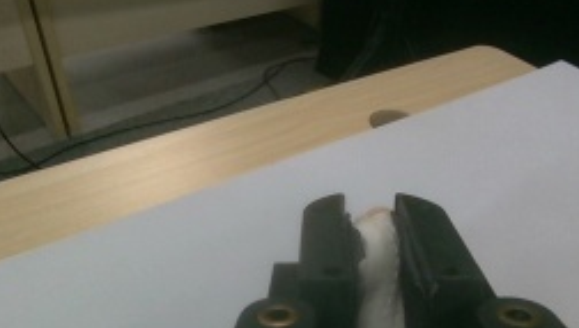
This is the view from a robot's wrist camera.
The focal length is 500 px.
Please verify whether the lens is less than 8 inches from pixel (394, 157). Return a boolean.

False

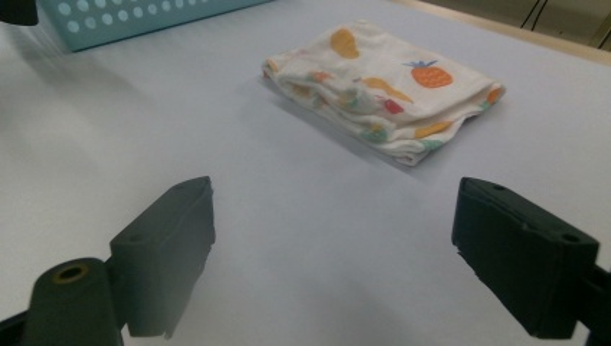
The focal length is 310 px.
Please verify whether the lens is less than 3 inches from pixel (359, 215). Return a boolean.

False

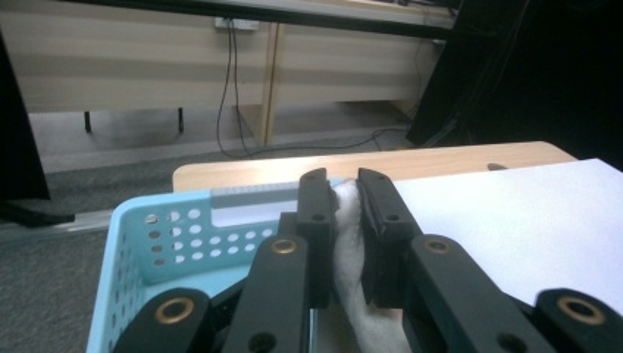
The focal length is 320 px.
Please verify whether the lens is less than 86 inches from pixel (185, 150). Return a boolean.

True

